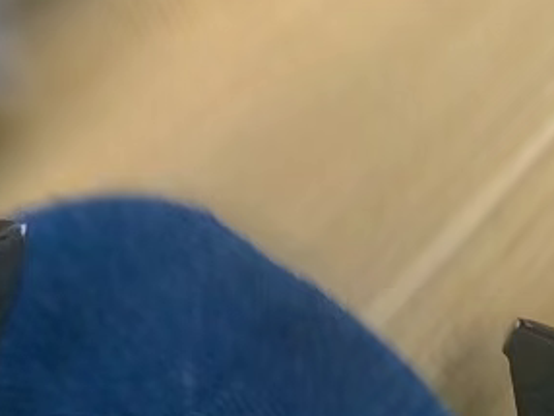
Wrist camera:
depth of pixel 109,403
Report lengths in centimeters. Approximately 9.9cm
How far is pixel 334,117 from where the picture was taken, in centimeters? Approximately 15.0cm
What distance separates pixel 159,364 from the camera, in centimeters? Approximately 10.3cm
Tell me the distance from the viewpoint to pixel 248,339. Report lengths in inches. Approximately 4.3in
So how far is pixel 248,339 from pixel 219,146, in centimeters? Approximately 4.3cm
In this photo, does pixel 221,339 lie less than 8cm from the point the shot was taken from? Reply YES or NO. NO
